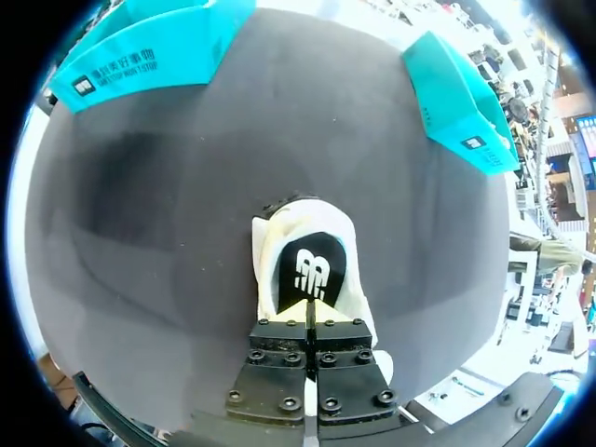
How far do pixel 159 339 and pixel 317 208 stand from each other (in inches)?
10.62

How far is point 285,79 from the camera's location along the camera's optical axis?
238 mm

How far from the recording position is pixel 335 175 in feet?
0.842

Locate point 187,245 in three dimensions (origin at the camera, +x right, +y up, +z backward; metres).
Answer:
(-0.146, -0.019, -0.197)

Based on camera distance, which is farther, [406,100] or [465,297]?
[465,297]

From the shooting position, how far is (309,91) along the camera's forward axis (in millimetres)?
250

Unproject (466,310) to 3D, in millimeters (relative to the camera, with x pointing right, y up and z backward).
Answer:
(416, -219, -371)

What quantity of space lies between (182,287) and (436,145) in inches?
20.33

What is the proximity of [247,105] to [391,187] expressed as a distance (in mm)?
248

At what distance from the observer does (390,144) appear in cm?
29.1

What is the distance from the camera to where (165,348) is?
0.174 metres

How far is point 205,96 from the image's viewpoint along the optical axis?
0.202 m

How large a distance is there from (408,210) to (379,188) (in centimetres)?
6.8

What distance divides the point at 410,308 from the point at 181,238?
1.207 feet

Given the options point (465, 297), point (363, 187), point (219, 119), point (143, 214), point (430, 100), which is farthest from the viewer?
point (465, 297)

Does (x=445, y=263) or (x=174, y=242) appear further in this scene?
(x=445, y=263)

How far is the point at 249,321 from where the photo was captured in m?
0.216

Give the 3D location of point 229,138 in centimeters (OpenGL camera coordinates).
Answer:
(-10.4, 11.5, -21.4)

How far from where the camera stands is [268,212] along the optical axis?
227 millimetres

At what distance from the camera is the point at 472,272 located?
375mm

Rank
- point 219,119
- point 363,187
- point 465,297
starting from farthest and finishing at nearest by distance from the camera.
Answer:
1. point 465,297
2. point 363,187
3. point 219,119

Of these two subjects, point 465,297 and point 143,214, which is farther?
point 465,297

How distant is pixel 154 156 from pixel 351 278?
27.7cm
